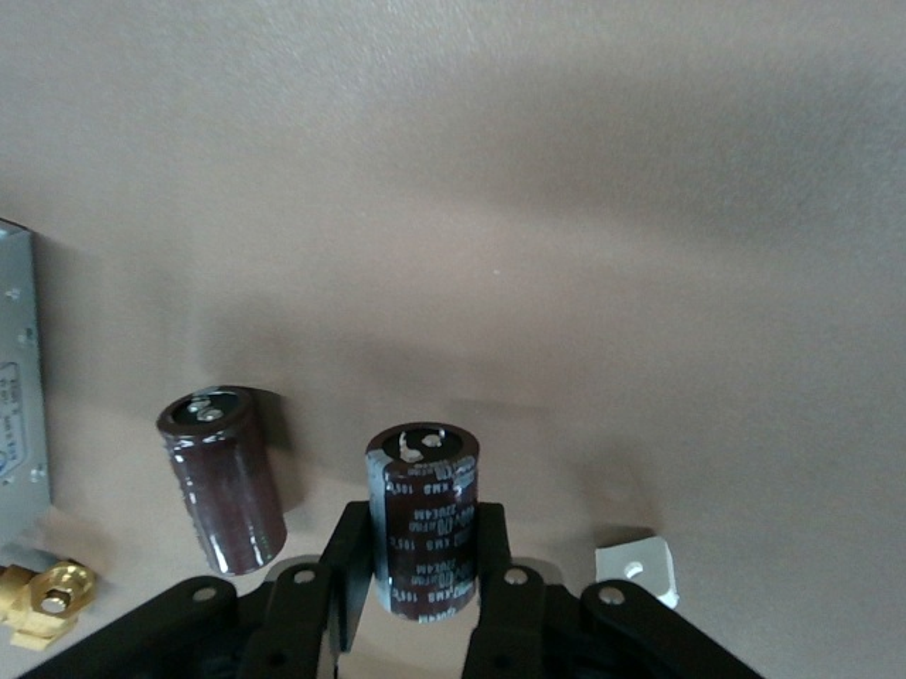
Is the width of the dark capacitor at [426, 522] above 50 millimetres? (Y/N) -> N.
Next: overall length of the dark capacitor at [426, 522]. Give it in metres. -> 0.055 metres.
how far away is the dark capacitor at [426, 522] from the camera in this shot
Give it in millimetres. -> 142 millimetres.
